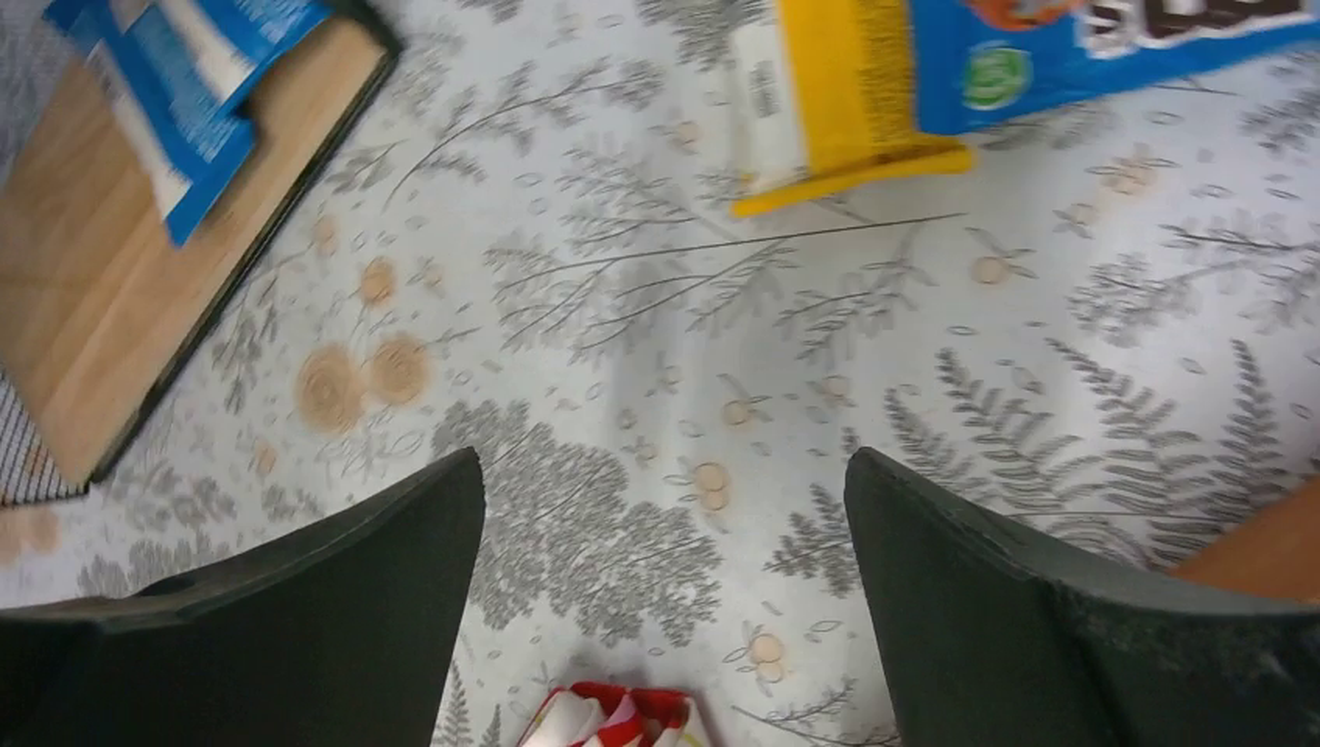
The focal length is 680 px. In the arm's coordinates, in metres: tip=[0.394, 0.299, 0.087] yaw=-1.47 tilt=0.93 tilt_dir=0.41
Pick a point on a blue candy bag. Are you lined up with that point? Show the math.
Blue candy bag: at (1015, 55)
Going straight down, the gripper lands at: (757, 435)
Error right in the image ≈ 0.076 m
Error up in the image ≈ 0.103 m
Image right, in the arm's axes = (cos(yaw), sin(yaw)) = (cos(-1.47), sin(-1.47)) = (0.101, -0.995)
Image up, in the arm's axes = (-sin(yaw), cos(yaw)) = (0.995, 0.101)
Move = error right · image right + error up · image up = 0.076 · (0.101, -0.995) + 0.103 · (0.995, 0.101) = (0.110, -0.065) m
Goal = tip + move = (0.394, 0.299) + (0.110, -0.065) = (0.504, 0.234) m
Distance to move = √(0.110² + (-0.065)²) = 0.128 m
Lined up (within 0.02 m)? 0.128 ≥ 0.02, so no
